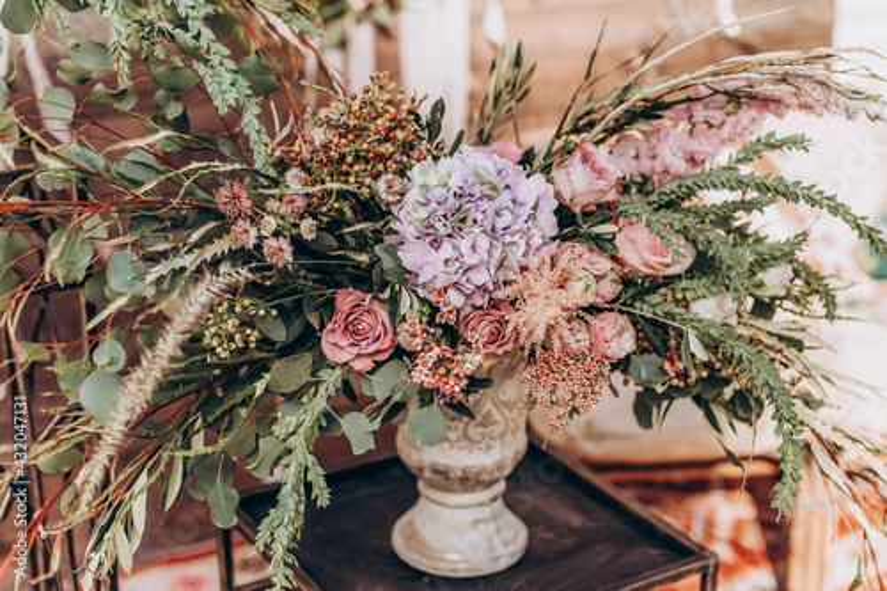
> Estimate the physical length of the stone urn vase from the picture. In cm, please. Round it. Leave out the unit.
23
> Between the purple hydrangea bloom at pixel (470,226) and the pink rose at pixel (651,251), how far is it? In cm, please. Round it. Leave out the unit.
18
> How much distance separates the camera from the wheat stalk at pixel (153,377)? In cm, please. Round it. Leave out the unit.
104
> Please tell me the depth of the purple hydrangea bloom as seen from the camera. In cm, please. Round it. Leave out the unit.
106
> Could a parallel gripper set to 33 centimeters close around the purple hydrangea bloom? Write 1 for yes and 0 for no.
1
> Grasp planning: width of the stone urn vase? In cm, please. Round it. Leave out the unit.
14
> How long is the vase base please? In cm, please. Round it. Leave out the unit.
14
> Wider than 5 centimeters? I mean the wheat stalk at pixel (153,377). Write 1 for yes and 0 for no.
0
